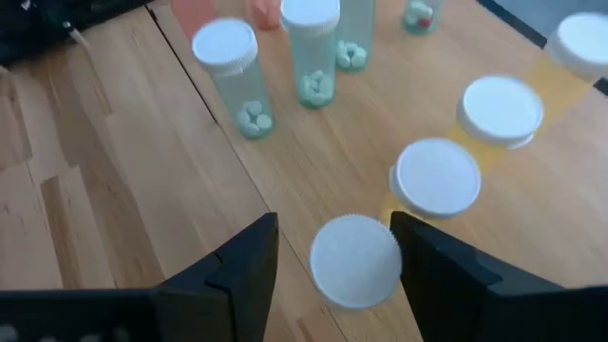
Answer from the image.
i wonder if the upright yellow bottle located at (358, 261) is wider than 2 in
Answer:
Nope
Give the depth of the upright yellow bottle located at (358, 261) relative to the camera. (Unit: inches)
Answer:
Approx. 3.3 in
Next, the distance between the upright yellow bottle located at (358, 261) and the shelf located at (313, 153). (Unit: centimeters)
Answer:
Approx. 9.4 cm
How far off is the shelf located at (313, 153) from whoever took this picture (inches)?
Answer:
Approx. 6.7 in
